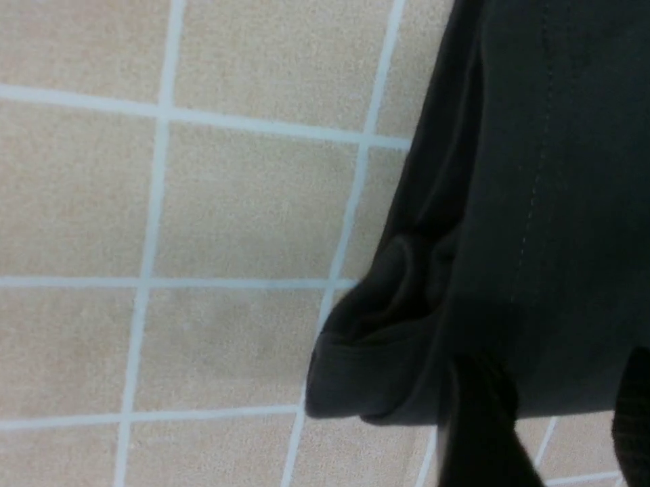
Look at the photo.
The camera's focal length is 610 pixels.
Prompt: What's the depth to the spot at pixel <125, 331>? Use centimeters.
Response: 14.4 cm

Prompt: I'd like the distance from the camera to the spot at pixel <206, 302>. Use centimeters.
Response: 14.9 cm

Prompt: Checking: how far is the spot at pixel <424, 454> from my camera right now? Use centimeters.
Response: 19.7 cm

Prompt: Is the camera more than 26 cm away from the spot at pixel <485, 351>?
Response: nope

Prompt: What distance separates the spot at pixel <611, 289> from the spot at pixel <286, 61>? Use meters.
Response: 0.096 m

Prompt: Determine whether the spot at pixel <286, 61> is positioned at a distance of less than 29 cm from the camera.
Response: yep

